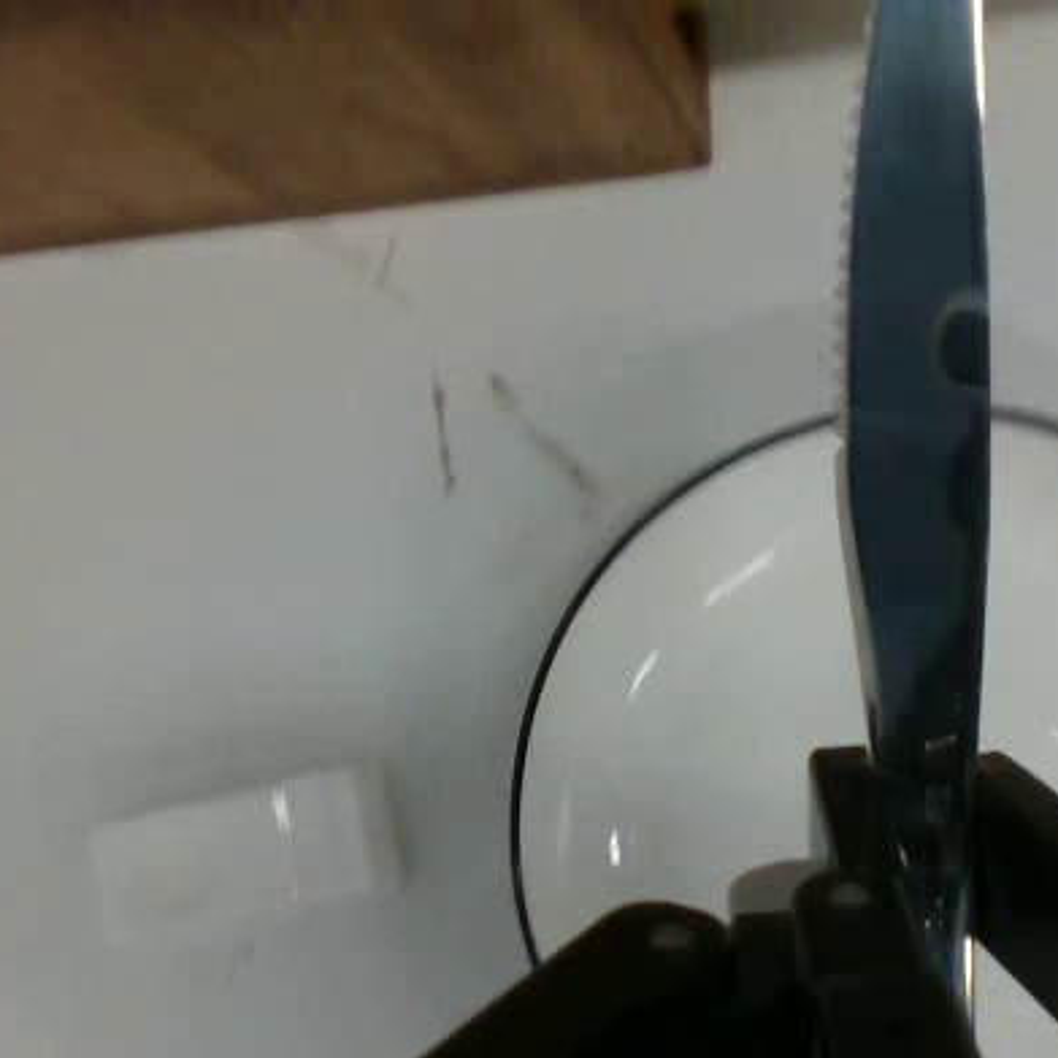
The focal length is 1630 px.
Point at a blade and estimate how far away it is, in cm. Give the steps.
Position in the image: (915, 466)
Edges: (845, 487), (986, 487)
Span in the image = 986 - 845 = 141 px
Physical span ≈ 1.5 cm
Depth = focal length * physical span / span in the image = 1630 * 1.5 / 141 = 17.3 cm
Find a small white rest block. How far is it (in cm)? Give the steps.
Position in the image: (188, 872)
Edges: (100, 895), (392, 823)
Span in the image = sqrt((392 - 100)^2 + (895 - 823)^2) = 301 px
Physical span ≈ 7.4 cm
Depth = focal length * physical span / span in the image = 1630 * 7.4 / 301 = 40.1 cm
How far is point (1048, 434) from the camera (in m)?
0.384
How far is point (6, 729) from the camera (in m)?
0.437
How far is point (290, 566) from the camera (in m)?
0.425
